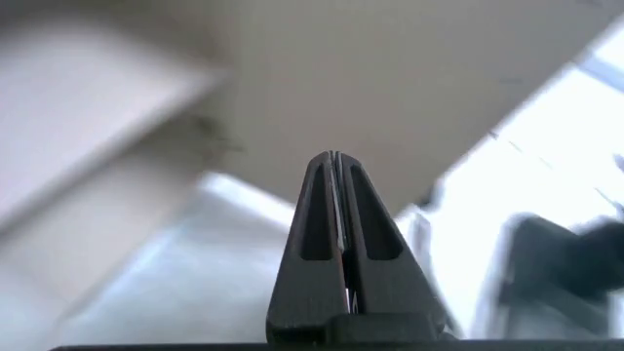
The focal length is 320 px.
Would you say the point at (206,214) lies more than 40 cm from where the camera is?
yes
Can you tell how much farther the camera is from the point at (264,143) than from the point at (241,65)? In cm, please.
11.8 cm
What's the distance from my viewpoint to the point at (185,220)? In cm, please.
59.8 cm
